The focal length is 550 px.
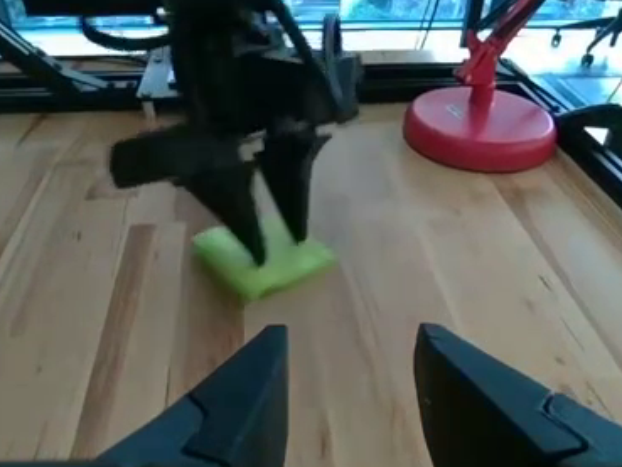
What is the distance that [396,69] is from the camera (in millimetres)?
659

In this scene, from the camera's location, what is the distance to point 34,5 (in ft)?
2.770

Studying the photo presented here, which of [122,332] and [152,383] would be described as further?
[122,332]

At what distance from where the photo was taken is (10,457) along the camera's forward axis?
0.888ft

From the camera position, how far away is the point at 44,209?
1.462ft

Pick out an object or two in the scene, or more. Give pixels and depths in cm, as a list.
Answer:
- sticky-note block [284, 267]: 38.5 cm

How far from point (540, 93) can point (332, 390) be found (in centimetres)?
46.0

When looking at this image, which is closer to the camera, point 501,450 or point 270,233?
point 501,450

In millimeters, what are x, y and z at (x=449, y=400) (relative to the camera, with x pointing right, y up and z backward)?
(22, -26, -86)

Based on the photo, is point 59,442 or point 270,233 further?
point 270,233

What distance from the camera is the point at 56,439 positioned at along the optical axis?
0.916 ft

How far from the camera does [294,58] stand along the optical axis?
0.336m

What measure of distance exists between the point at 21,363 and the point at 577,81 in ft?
10.634

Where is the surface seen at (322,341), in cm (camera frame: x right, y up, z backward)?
(0.7, -6.7, -33.9)

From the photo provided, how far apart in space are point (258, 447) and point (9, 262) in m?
0.386

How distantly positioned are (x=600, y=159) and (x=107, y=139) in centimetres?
47.0

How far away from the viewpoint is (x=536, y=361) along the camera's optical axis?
0.329 metres

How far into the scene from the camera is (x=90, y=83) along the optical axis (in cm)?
59.5
